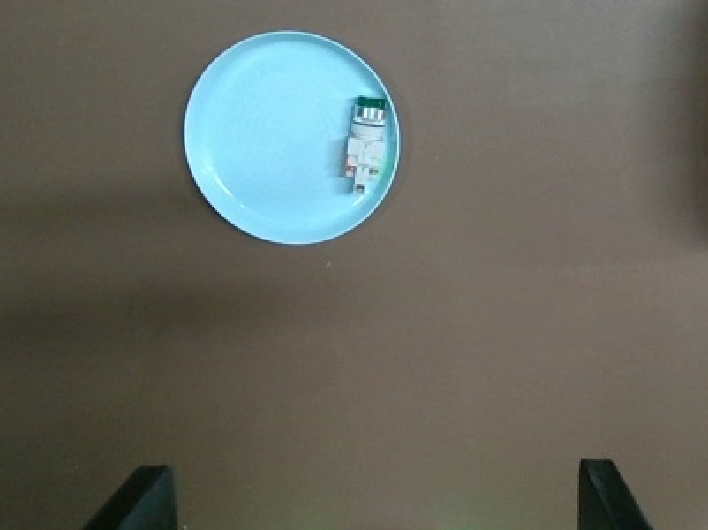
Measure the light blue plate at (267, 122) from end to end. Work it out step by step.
True span ≈ 18.5 cm
Edge pixels: (184, 137), (399, 137)
Apparent span = 399 - 184 = 215 px
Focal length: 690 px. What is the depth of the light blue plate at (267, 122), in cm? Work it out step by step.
Distance = focal length × true span / apparent span = 690 × 18.5 / 215 = 59.4 cm
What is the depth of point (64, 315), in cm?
63.9
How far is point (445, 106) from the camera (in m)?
0.601
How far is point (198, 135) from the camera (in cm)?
59.1
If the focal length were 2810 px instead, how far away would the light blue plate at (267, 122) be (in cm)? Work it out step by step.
Distance = focal length × true span / apparent span = 2810 × 18.5 / 215 = 241.8 cm
